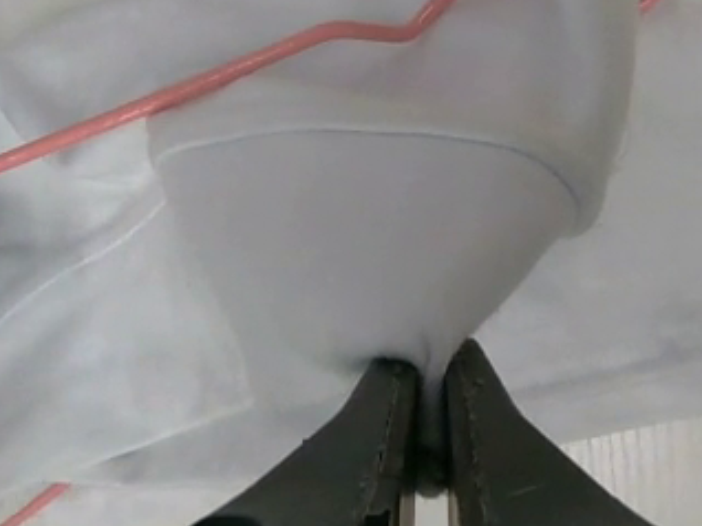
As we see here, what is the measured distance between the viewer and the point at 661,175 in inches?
10.81

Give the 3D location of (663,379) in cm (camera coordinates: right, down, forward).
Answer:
(10.3, 3.7, 28.0)

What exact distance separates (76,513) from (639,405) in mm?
234

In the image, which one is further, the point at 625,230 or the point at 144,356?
the point at 144,356

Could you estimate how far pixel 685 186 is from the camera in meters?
0.27

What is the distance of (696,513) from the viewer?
28.0cm

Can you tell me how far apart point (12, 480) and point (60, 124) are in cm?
14.7

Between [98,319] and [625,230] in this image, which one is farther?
[98,319]

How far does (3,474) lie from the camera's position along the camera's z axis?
36.4 cm

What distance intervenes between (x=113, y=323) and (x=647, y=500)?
21.2cm

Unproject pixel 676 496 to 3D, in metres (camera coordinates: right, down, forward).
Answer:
(0.110, 0.078, 0.282)

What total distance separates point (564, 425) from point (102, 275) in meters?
0.19

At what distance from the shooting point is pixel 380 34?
0.29 metres

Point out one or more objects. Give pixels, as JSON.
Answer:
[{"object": "white skirt", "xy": [356, 230]}]

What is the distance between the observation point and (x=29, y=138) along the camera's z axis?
0.36 metres

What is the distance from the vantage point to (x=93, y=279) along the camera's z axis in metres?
0.35

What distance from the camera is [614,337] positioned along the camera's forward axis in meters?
0.28
